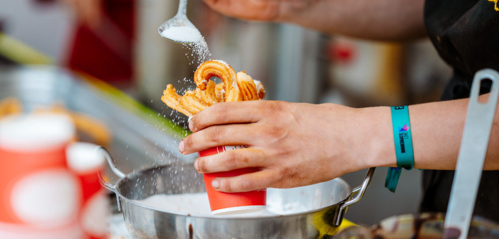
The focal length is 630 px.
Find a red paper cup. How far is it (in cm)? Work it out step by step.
Location: (232, 198)
Edge pixels: (202, 151), (248, 212)
Size in the image = √((248 - 202)² + (212 - 151)²) = 76 px
Real size ≈ 7.4 cm
Distance from the camera = focal length · real size / size in the image = 630 · 7.4 / 76 = 61.3 cm
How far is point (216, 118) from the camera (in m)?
0.564
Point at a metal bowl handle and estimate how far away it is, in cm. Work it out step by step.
Location: (114, 171)
Edge pixels: (102, 147), (119, 210)
Size in the image = √((119 - 102)² + (210 - 147)²) = 65 px
Real size ≈ 6.8 cm
Distance from the camera = focal length · real size / size in the image = 630 · 6.8 / 65 = 65.9 cm
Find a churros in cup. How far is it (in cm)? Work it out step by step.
Location: (207, 98)
Edge pixels: (207, 61), (237, 212)
Size in the image = √((237 - 207)² + (212 - 61)²) = 154 px
Real size ≈ 15.1 cm
Distance from the camera = focal length · real size / size in the image = 630 · 15.1 / 154 = 61.8 cm
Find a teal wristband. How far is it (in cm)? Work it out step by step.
Location: (401, 145)
Edge pixels: (394, 190), (404, 106)
Size in the image = √((404 - 394)² + (190 - 106)²) = 85 px
Real size ≈ 7.6 cm
Distance from the camera = focal length · real size / size in the image = 630 · 7.6 / 85 = 56.3 cm
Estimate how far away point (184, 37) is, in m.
0.668
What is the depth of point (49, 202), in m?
0.412
